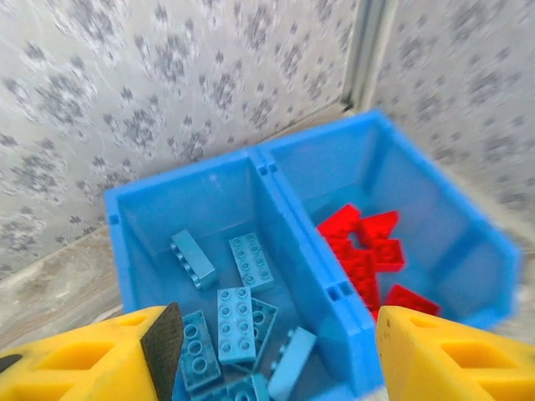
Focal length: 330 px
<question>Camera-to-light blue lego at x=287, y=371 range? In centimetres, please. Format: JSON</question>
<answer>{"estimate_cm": 28.1}</answer>
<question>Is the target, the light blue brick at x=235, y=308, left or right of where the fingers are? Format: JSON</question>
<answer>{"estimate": "left"}</answer>
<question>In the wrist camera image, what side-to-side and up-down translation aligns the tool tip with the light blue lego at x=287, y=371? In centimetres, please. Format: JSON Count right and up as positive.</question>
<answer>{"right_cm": 1.1, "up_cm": -18.2}</answer>
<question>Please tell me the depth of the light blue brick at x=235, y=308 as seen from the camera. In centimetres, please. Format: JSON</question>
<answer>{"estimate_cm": 30.5}</answer>
